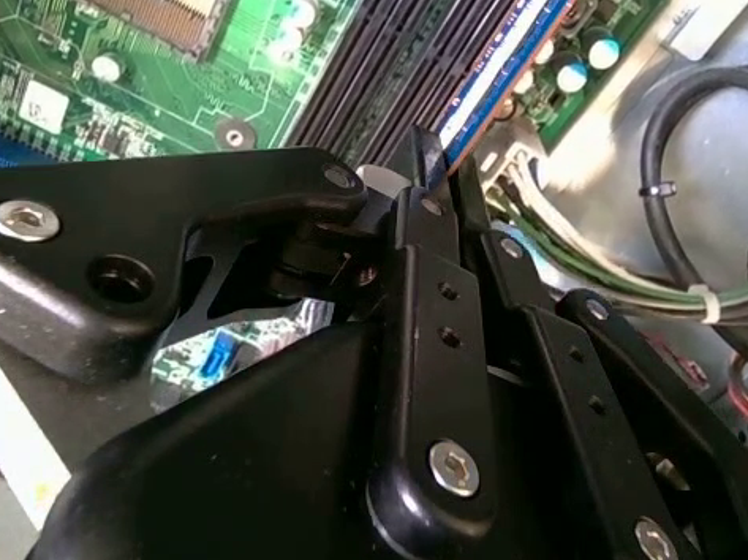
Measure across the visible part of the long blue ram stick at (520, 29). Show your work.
Actual size ≈ 1.1 cm
Endpoints: (504, 19), (541, 43)
Size in pixels = √((541 − 504)² + (43 − 19)²) = 44 px
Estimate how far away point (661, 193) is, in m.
0.182
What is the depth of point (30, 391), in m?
0.066
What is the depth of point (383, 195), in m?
0.127
